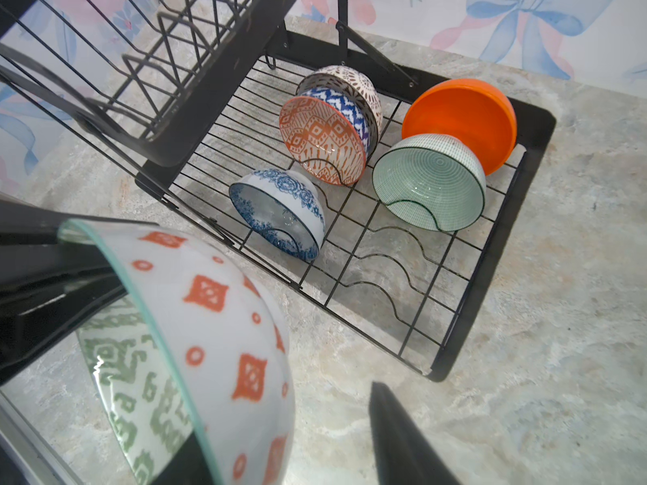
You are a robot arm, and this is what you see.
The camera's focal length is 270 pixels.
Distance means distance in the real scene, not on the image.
The distance from pixel (426, 287) to pixel (356, 397) is 0.14 m.
The distance from pixel (362, 202) to pixel (478, 40) is 0.28 m.
The distance from pixel (504, 439) to pixel (515, 419) is 0.02 m.
